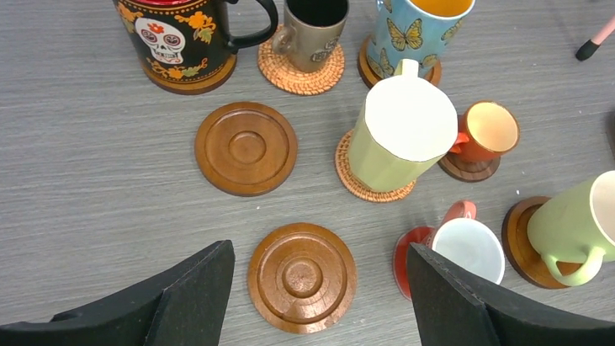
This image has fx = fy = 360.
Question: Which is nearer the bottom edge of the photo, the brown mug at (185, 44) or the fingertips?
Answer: The fingertips.

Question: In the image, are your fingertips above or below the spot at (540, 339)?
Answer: Above.

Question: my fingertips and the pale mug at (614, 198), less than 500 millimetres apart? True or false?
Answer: True.

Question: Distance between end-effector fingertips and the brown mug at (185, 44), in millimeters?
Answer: 289

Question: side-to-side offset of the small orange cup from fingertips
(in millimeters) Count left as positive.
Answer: -177

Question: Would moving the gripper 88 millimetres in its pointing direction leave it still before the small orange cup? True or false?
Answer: True.

